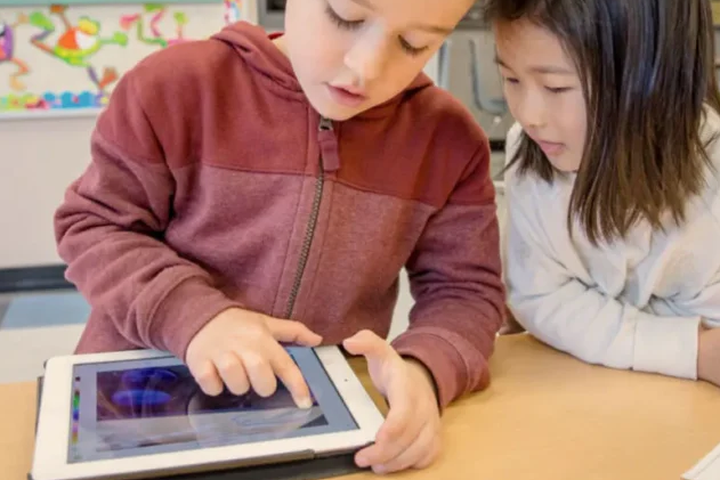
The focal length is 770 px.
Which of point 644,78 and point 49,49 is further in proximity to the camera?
point 49,49

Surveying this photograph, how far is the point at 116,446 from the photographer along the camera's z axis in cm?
54

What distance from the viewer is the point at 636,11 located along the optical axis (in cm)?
72

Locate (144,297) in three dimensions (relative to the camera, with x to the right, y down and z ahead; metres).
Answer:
(-0.19, 0.05, 0.66)

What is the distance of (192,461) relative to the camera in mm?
526

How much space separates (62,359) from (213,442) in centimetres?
19

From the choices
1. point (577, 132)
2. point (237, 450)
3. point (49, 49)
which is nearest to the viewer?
point (237, 450)

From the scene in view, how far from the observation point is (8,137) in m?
2.43

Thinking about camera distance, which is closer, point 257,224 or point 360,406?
point 360,406

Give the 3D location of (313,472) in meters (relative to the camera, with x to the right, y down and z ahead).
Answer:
(-0.03, 0.16, 0.56)

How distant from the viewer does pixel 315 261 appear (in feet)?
2.58

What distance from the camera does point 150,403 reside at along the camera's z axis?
0.61 m

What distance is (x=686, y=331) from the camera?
2.53 ft

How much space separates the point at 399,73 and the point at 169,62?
249 mm

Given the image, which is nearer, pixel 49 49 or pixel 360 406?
pixel 360 406

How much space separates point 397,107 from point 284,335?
0.28 metres

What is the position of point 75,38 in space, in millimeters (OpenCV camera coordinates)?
(-894, -635, 2362)

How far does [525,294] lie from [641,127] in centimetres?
22

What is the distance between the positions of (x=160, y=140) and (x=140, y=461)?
33 centimetres

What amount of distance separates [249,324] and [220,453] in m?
0.13

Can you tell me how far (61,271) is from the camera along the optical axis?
8.52ft

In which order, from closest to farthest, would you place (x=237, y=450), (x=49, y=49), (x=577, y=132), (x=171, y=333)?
(x=237, y=450) < (x=171, y=333) < (x=577, y=132) < (x=49, y=49)

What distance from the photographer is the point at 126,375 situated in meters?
0.64
